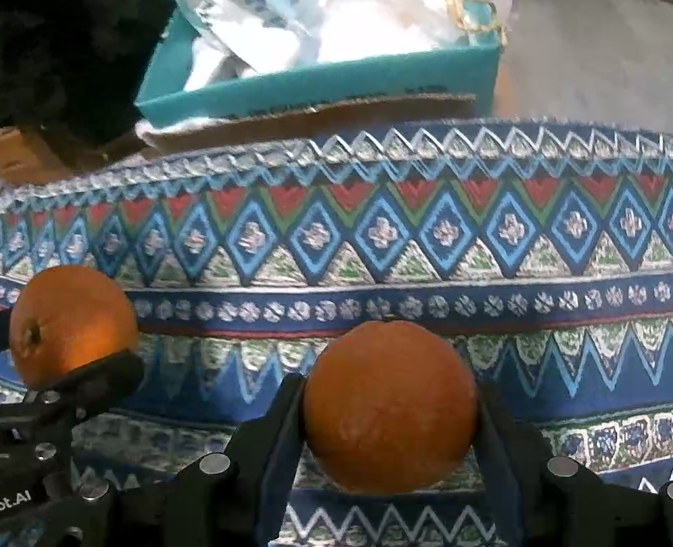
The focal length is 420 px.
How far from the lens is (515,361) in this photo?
188mm

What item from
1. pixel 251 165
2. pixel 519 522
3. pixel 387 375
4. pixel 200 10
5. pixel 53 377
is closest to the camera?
pixel 519 522

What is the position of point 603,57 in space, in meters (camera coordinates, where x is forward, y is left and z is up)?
(0.783, -0.647, 0.551)

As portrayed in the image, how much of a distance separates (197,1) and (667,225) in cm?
46.4

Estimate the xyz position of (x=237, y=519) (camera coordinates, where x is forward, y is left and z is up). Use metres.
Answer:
(0.066, 0.020, -0.045)

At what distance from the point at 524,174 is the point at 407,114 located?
182 millimetres

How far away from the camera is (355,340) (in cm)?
10.9

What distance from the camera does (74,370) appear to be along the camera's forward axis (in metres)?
0.124

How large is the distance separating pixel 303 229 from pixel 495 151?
117mm

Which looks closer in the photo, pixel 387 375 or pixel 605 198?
pixel 387 375

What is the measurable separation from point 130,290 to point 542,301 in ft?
0.791

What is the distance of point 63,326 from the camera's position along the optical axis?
133mm

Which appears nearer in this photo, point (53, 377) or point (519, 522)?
point (519, 522)

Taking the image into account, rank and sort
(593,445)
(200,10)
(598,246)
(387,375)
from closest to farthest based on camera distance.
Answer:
(387,375) < (593,445) < (598,246) < (200,10)

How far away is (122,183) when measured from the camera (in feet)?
0.856

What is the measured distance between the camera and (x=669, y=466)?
0.138 meters

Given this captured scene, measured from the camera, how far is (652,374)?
0.164 m

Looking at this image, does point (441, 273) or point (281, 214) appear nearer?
point (441, 273)

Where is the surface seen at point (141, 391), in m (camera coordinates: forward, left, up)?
(0.218, 0.115, -0.067)

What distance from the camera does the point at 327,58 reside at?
352 millimetres

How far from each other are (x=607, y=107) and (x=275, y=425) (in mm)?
941

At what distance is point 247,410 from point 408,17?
35.3cm

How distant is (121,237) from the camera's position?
0.823 ft
